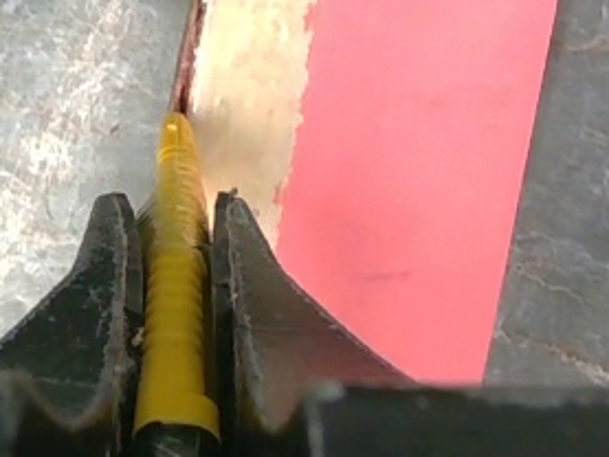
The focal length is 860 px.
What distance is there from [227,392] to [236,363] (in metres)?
0.01

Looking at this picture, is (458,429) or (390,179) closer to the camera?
(458,429)

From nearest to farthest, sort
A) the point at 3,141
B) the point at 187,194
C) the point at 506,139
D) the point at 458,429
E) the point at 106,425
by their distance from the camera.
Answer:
the point at 458,429
the point at 106,425
the point at 187,194
the point at 506,139
the point at 3,141

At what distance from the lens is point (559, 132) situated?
22.2cm

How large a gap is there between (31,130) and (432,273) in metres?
0.11

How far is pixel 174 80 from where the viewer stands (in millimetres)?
222

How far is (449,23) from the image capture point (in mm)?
193

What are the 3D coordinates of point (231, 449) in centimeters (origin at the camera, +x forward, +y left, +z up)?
(9.0, 0.8, -2.2)

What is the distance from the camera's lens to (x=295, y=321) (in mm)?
96

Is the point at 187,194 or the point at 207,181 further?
the point at 207,181

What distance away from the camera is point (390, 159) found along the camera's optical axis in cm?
19.9

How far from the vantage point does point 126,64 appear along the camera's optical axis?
22.2cm

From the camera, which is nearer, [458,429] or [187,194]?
[458,429]

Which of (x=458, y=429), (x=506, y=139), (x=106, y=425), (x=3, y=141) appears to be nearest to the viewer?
(x=458, y=429)

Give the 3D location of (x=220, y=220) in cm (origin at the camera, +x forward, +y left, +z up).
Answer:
(13.2, 1.3, 0.1)

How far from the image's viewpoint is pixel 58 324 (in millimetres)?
92

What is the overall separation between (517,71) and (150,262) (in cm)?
10.8

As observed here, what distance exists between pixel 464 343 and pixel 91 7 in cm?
12.6

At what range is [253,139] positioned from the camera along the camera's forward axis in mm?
199

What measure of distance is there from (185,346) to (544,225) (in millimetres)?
146

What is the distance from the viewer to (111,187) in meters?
0.23

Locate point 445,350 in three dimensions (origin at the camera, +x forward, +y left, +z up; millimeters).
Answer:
(207, -31, -27)
